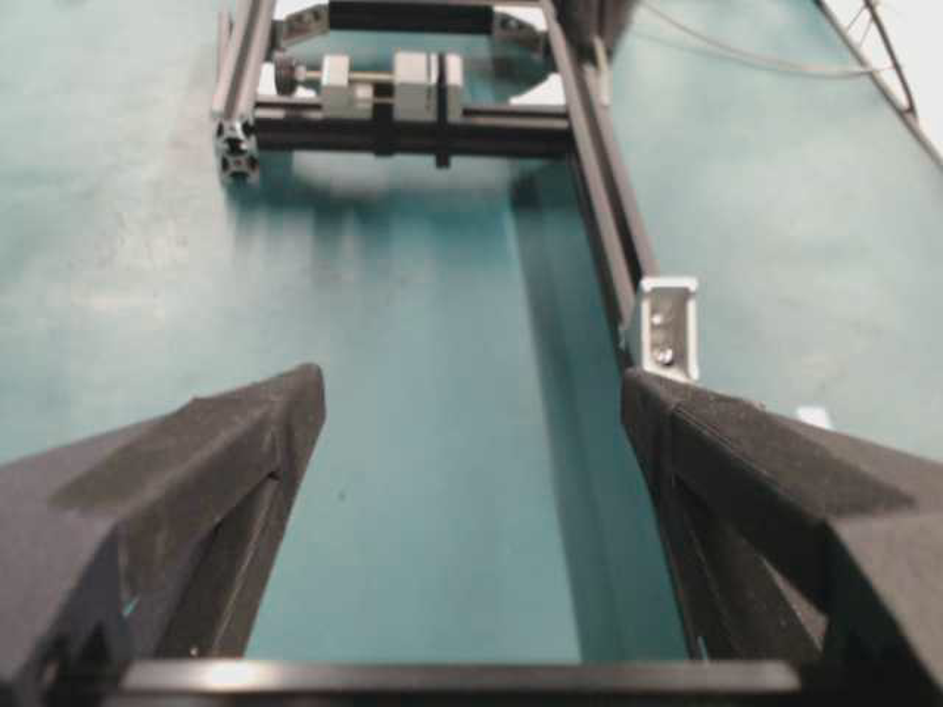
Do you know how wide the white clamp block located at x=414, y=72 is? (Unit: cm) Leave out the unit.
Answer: 1.8
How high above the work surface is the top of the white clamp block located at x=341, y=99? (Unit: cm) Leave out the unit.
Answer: 5.6
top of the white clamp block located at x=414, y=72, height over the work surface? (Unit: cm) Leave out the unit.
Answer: 5.9
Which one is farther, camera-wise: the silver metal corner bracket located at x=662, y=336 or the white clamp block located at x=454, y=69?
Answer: white clamp block
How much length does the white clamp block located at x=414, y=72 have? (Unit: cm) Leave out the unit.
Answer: 3.1
